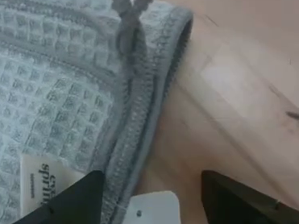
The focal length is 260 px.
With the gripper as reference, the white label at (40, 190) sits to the left.
